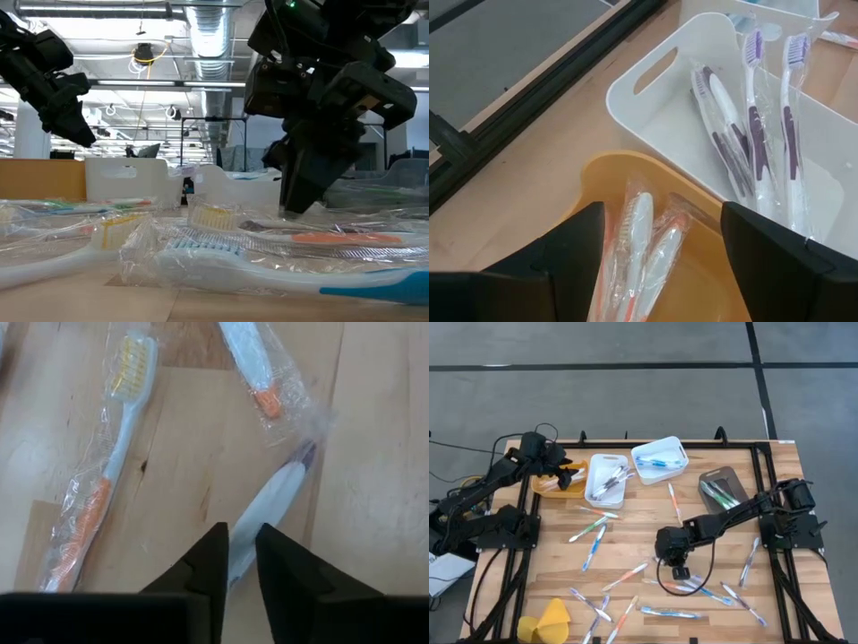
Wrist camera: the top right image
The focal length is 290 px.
* **the white rectangular plastic bin @ (855, 142) depth (from camera):** 229mm
* **pixel (712, 179) distance from lens:** 248mm
* **measured depth of the orange plastic bin @ (600, 174):** 175mm
